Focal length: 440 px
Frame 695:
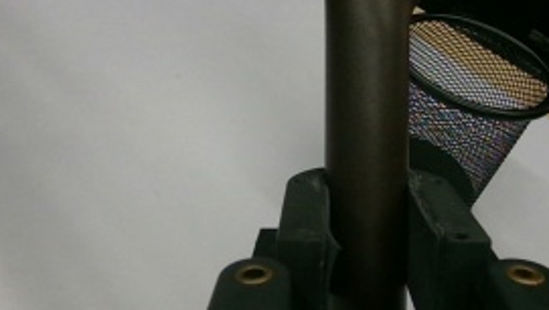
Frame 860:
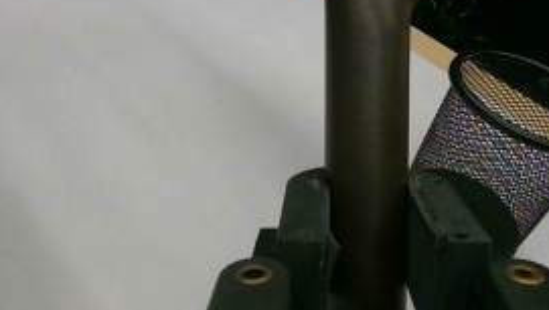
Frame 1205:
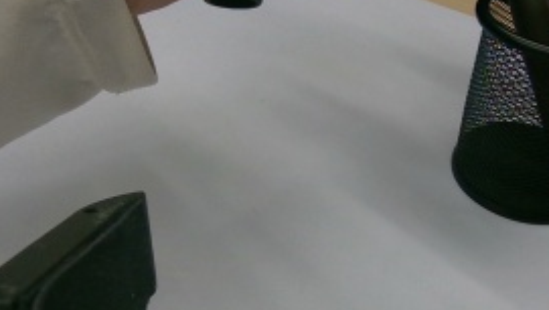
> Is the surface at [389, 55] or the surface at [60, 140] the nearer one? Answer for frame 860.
The surface at [389, 55].
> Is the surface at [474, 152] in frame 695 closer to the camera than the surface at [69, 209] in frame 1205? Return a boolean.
True
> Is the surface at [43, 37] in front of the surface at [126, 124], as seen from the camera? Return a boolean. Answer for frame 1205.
True
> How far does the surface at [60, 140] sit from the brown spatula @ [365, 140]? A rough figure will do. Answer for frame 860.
0.24 m.
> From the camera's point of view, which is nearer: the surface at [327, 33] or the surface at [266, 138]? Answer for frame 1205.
The surface at [266, 138].
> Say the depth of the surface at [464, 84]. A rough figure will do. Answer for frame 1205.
0.32 m.
